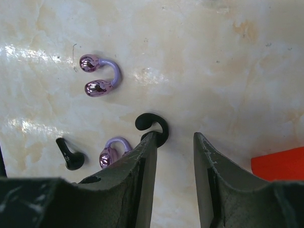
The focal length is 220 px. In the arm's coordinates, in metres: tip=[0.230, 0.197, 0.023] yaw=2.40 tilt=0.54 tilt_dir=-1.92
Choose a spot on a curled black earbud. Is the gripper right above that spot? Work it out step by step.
Curled black earbud: pixel (144, 121)
Spot straight below the gripper: (179, 130)
Error right in the image ≈ -0.024 m
Error up in the image ≈ 0.007 m
Image right, in the arm's axes = (cos(yaw), sin(yaw)) = (cos(2.40), sin(2.40)) = (-0.737, 0.675)
Image up, in the arm's axes = (-sin(yaw), cos(yaw)) = (-0.675, -0.737)
Move = error right × image right + error up × image up = -0.024 × (-0.737, 0.675) + 0.007 × (-0.675, -0.737) = (0.013, -0.021) m
Goal = tip + move = (0.230, 0.197) + (0.013, -0.021) = (0.243, 0.176) m
Length of the move = √(0.013² + (-0.021)²) = 0.025 m
Lined up (within 0.02 m)? 0.025 ≥ 0.02, so no
